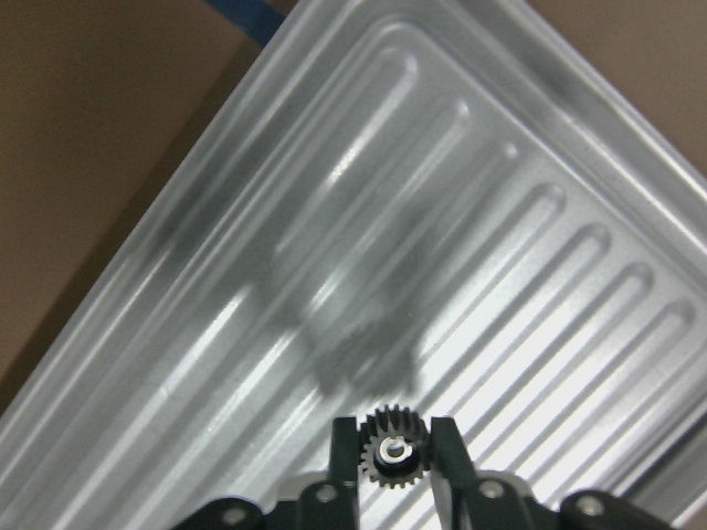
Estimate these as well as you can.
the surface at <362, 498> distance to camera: 4.4 in
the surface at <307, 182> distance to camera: 6.2 in
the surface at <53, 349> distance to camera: 6.6 in
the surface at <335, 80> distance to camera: 5.9 in
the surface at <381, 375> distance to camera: 6.8 in
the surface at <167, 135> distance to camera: 6.0 in
